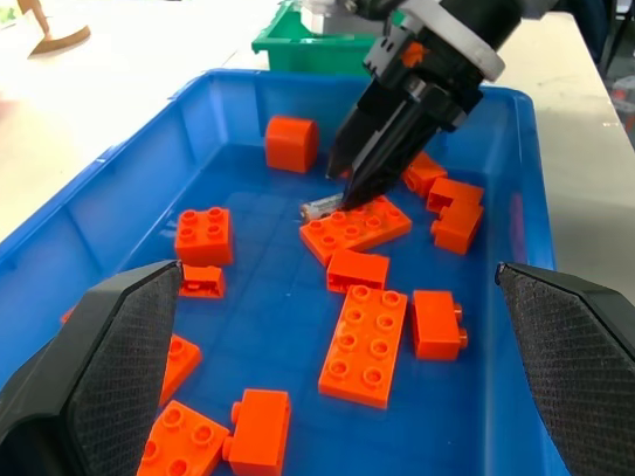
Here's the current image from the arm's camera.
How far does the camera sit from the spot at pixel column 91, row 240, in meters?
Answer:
0.247 meters
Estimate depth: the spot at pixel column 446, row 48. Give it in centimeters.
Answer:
22.5 centimeters
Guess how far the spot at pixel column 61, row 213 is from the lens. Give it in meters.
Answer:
0.225 meters
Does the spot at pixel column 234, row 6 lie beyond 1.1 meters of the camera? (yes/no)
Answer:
no
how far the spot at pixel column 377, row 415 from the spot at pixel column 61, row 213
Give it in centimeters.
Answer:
18.1 centimeters
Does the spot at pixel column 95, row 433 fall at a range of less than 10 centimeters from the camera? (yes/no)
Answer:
yes
